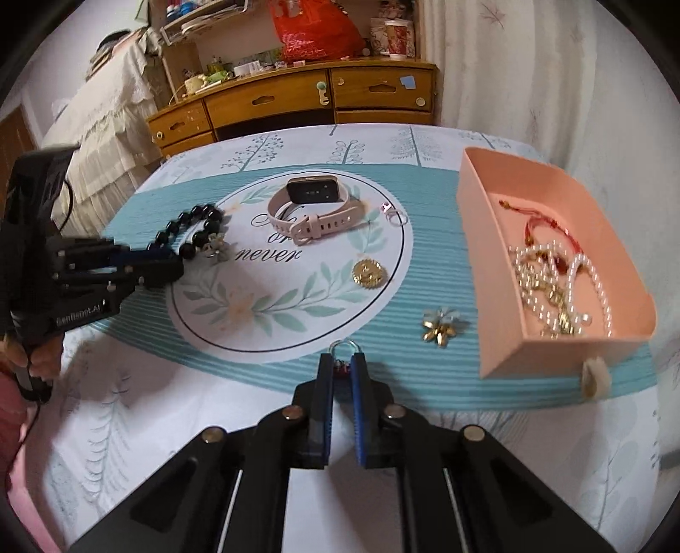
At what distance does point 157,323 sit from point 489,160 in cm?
30.3

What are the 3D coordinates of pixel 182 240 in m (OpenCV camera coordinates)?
(-0.153, -0.050, 0.213)

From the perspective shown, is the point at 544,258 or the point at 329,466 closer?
the point at 329,466

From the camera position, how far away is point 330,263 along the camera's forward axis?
0.174 m

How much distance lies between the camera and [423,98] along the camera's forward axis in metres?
0.656

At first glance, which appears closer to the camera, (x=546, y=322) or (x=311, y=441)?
(x=311, y=441)

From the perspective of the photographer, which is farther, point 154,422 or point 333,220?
point 333,220

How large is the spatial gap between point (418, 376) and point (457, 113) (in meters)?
0.701

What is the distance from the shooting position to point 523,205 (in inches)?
7.56

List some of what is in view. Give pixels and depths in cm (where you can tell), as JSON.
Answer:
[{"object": "gold round charm", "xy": [368, 275], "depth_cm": 16.0}, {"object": "watch", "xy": [317, 211]}, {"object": "pink box", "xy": [502, 340], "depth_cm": 10.0}, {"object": "dresser", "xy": [293, 102], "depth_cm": 72.1}]

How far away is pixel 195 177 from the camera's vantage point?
0.295 m

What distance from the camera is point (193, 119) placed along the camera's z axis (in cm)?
75.5

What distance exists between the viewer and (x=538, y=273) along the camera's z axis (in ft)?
0.465

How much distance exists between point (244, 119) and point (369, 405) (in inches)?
41.36

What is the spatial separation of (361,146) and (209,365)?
0.281 meters

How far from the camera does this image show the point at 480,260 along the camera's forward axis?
141 mm

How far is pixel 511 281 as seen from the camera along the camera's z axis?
96mm

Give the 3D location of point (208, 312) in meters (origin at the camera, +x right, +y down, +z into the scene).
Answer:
(-0.091, 0.014, 0.161)
